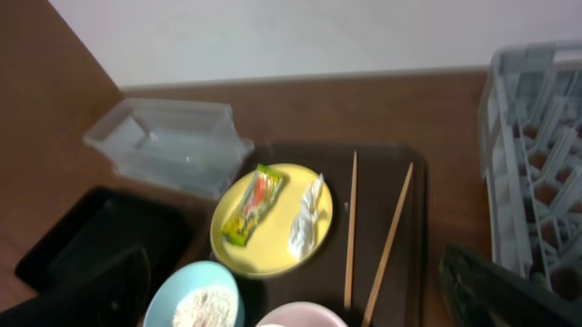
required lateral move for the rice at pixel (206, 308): Left.
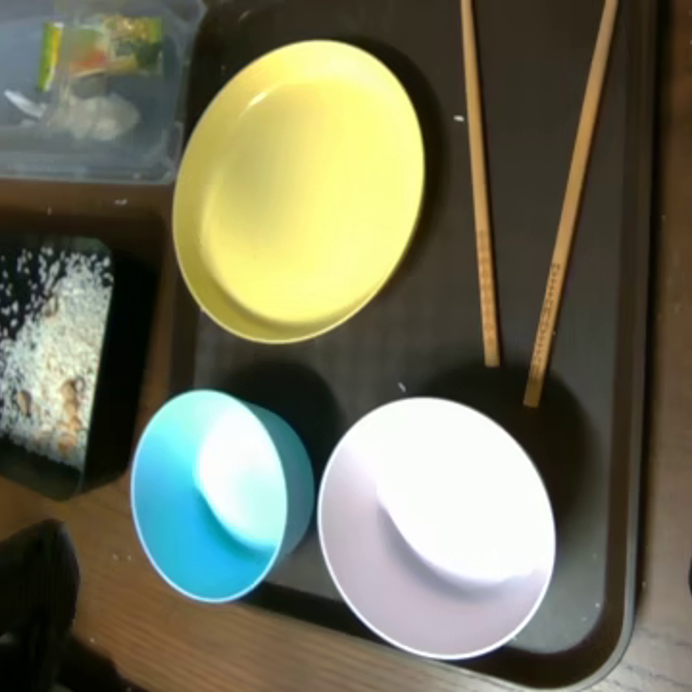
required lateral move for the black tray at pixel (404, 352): Right.
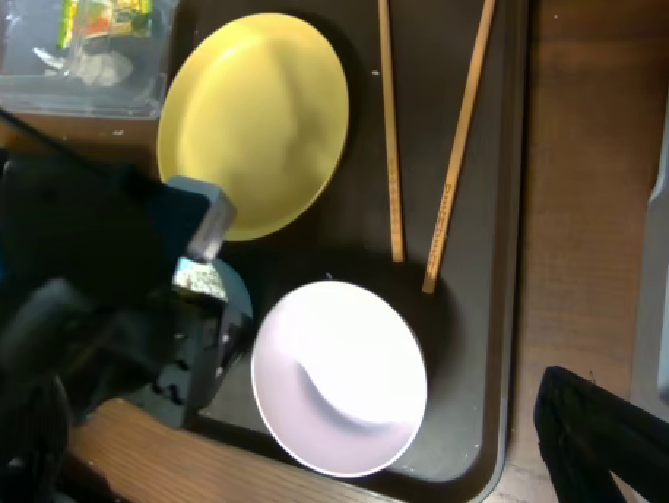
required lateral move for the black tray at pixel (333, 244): Right.
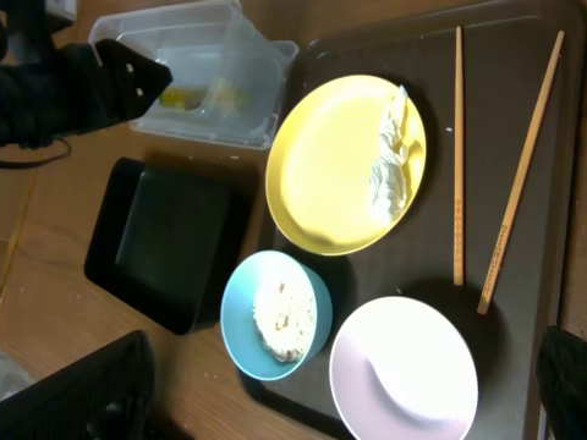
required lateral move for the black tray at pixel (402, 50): Right.
